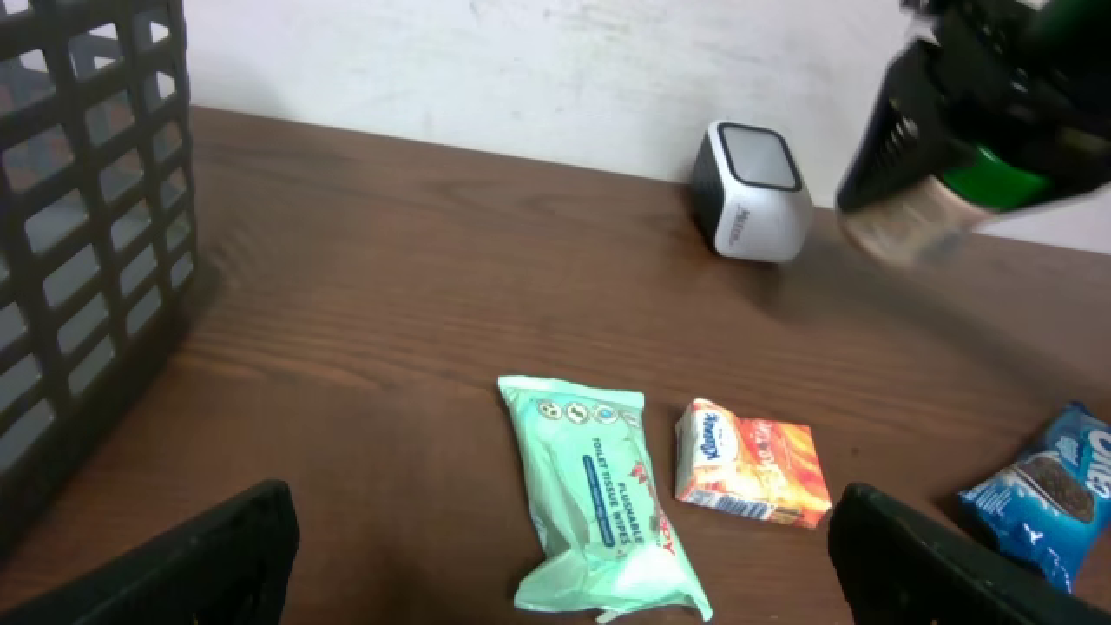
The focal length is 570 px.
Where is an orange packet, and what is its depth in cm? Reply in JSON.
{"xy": [750, 469], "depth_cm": 28.7}
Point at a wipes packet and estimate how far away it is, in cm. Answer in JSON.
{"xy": [615, 570], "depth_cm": 23.2}
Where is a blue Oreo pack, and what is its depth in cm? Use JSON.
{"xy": [1038, 504], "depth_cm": 30.5}
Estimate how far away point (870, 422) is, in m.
0.375
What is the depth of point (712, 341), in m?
0.412
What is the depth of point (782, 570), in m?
0.276
